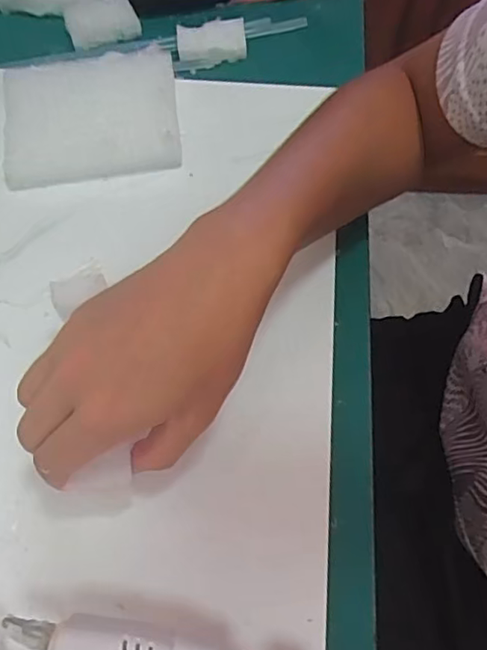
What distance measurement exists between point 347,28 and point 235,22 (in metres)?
0.11

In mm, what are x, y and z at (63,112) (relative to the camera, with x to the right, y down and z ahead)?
(-136, -159, 419)

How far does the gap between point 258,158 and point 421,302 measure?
35.77 inches

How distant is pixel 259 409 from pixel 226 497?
0.06m

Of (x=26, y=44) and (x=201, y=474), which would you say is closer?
(x=201, y=474)

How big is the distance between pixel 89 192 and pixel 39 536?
244mm

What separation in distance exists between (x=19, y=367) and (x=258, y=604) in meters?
0.20

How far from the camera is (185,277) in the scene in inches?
9.56

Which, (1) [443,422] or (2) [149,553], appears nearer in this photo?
(2) [149,553]

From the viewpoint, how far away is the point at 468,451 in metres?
0.39

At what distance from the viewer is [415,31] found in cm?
106.2

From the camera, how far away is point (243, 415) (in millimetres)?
330

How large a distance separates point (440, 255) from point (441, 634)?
3.419 ft

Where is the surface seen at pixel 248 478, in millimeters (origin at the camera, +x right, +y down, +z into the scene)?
(2, 88, 317)

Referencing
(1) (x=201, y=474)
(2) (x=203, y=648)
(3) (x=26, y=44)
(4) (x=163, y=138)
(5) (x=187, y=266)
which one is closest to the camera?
(2) (x=203, y=648)

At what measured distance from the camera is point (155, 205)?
1.362ft

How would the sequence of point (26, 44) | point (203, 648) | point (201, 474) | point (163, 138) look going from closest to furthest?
point (203, 648)
point (201, 474)
point (163, 138)
point (26, 44)

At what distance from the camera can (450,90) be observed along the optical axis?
325mm

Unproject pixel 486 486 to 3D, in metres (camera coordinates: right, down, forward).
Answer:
(0.153, 0.103, 0.359)

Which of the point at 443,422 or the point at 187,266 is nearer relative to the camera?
the point at 187,266

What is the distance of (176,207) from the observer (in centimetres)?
41.9

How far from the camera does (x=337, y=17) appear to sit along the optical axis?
0.54m

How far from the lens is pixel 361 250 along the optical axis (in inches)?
15.53
